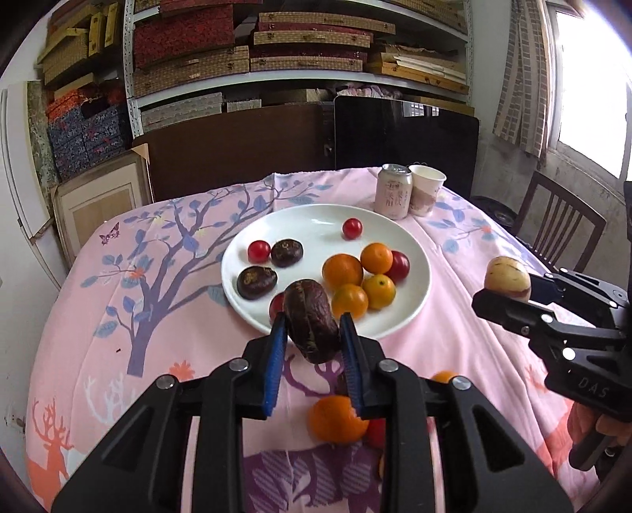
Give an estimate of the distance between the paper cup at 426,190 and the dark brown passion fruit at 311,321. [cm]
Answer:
37.8
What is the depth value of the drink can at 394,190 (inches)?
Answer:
15.0
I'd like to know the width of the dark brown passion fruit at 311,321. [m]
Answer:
0.021
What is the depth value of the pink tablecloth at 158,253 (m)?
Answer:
0.340
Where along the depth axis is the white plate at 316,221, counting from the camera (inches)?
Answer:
15.0
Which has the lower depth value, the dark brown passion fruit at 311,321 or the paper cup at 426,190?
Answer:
dark brown passion fruit
